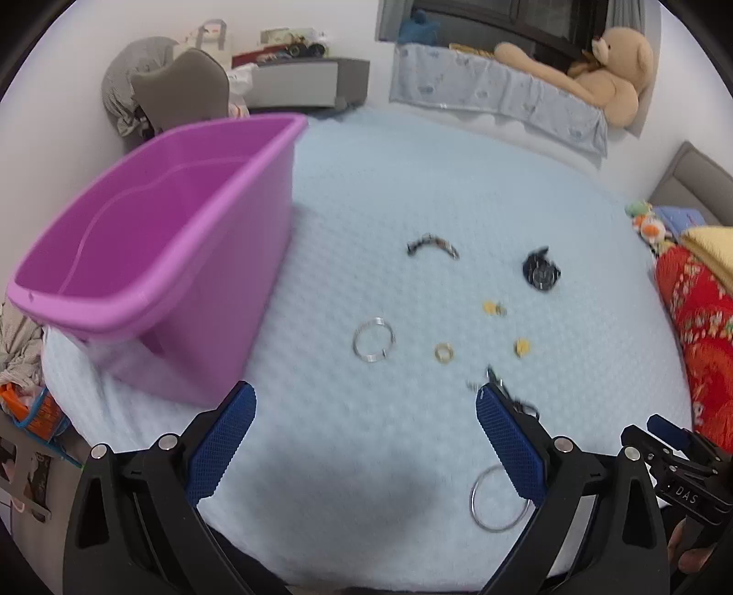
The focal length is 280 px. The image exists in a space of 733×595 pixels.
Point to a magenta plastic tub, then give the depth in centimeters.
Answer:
(151,256), 32.2 centimeters

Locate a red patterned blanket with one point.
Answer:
(697, 316)

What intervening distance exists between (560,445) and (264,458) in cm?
23.5

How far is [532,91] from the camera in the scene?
835 millimetres

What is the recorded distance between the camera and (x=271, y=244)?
0.30m

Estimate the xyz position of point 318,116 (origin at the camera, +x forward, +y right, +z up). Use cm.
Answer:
(92.7, -19.7, 76.2)

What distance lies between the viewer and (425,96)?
3.362 feet

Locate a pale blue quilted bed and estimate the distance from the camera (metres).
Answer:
(412, 192), 0.543 metres

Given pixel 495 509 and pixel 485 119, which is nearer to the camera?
pixel 495 509

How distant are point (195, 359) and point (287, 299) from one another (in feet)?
0.59

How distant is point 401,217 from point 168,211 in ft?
1.30

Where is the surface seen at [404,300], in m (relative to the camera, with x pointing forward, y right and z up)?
(0.353, 0.048, 0.007)

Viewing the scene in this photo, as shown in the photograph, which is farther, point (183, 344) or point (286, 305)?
point (286, 305)

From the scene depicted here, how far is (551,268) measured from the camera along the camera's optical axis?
0.38 m

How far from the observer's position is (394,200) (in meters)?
0.51

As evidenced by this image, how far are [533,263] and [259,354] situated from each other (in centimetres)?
41.5

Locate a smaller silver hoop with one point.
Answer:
[374,341]

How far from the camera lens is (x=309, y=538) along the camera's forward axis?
0.571 ft

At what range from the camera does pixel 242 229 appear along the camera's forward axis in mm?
195

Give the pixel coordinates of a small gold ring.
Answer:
[445, 354]

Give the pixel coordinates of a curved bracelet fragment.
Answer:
(433, 245)

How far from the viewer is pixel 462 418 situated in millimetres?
260
